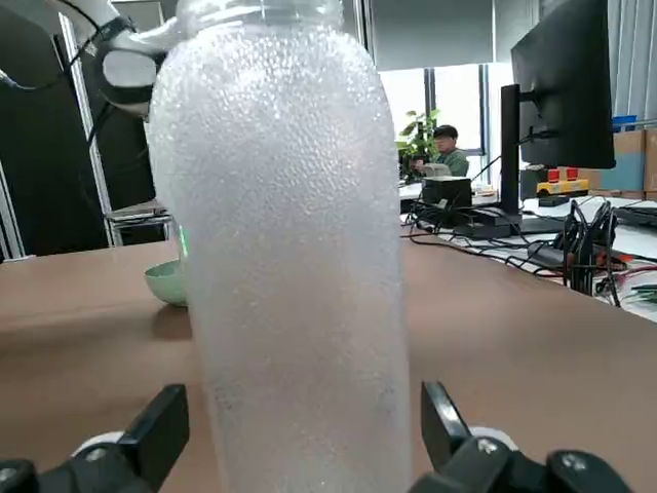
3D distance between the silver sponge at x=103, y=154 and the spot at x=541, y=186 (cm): silver sponge not visible
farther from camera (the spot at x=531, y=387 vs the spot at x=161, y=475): spot at x=531, y=387
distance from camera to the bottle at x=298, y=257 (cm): 12.1
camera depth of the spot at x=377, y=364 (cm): 13.6
